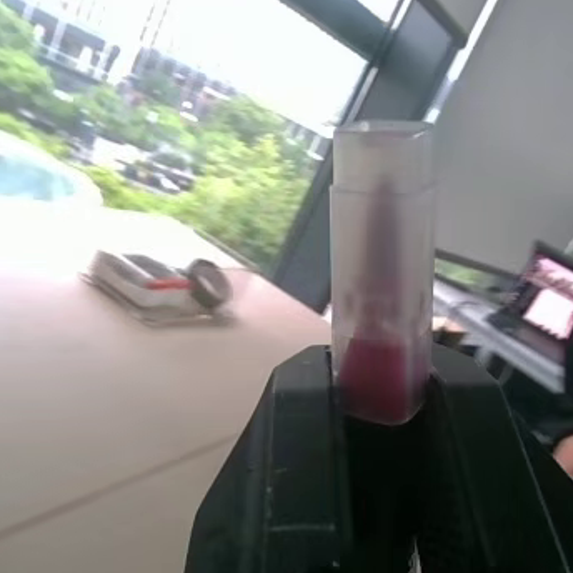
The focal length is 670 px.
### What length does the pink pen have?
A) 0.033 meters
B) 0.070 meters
A)

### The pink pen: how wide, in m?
0.011 meters

